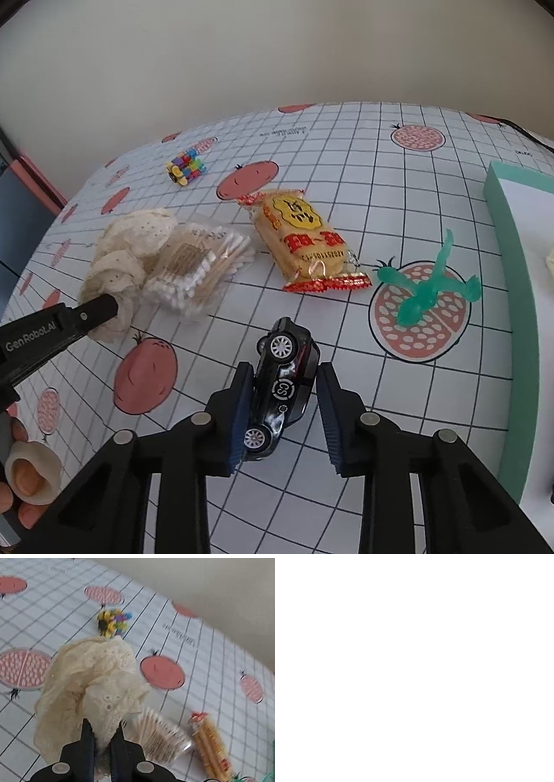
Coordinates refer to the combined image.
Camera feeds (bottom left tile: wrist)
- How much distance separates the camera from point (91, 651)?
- Point (91, 651) sits about 12.3 centimetres away.
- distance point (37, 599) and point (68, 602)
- roughly 5.0 centimetres
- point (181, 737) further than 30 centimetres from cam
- No.
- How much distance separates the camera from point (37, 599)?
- The camera is 31.2 centimetres from point (37, 599).
